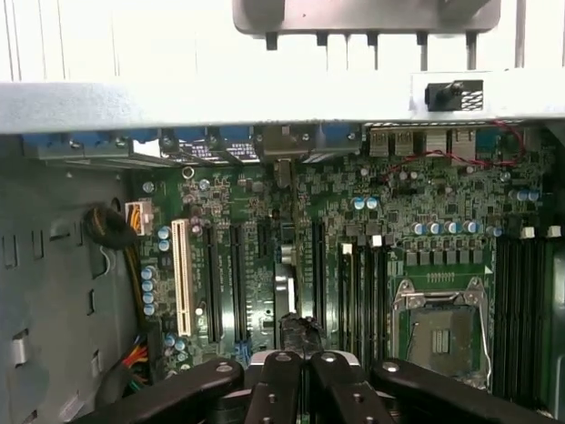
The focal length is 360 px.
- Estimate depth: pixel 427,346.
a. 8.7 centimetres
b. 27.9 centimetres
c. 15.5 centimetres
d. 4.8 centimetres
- b
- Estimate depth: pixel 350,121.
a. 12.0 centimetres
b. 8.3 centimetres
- a
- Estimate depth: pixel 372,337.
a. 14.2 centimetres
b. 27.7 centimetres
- b
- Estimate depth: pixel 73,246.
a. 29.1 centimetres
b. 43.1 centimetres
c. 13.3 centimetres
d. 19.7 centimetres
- d
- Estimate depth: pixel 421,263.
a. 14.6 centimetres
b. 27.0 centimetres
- b
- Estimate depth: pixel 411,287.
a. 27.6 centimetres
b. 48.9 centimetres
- a
